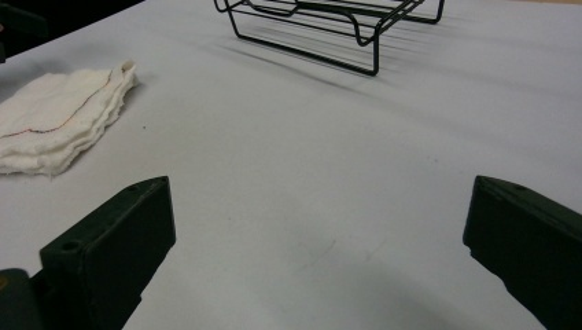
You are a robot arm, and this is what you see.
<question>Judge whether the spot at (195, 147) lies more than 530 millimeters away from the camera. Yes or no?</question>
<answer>no</answer>
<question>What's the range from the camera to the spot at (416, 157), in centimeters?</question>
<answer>roughly 18 centimeters</answer>
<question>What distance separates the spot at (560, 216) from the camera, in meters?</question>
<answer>roughly 0.07 meters</answer>
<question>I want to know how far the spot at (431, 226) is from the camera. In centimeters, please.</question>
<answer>roughly 15 centimeters</answer>
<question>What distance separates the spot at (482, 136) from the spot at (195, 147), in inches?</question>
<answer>roughly 8 inches</answer>
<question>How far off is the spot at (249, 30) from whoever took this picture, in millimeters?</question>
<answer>roughly 374 millimeters</answer>
